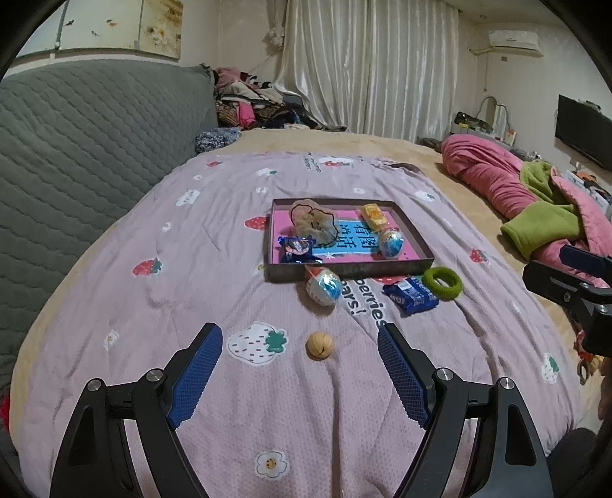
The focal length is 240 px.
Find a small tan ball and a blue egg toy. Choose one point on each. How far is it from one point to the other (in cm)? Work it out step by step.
Small tan ball: pixel (319, 345), depth ≈ 26.9 cm
Blue egg toy: pixel (390, 243), depth ≈ 40.0 cm
Offset in the image plane ≈ 18.9 cm
Depth offset = 40.0 − 26.9 = 13.1 cm
Total distance = √(offset in the image plane² + depth offset²) = √(18.9² + 13.1²) = 23.0 cm
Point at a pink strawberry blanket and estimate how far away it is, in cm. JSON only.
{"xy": [153, 307], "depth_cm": 30.9}
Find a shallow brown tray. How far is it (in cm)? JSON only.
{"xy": [415, 233], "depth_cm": 46.6}
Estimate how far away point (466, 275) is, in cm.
39.6
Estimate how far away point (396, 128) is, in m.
2.427
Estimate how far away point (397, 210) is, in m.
0.547
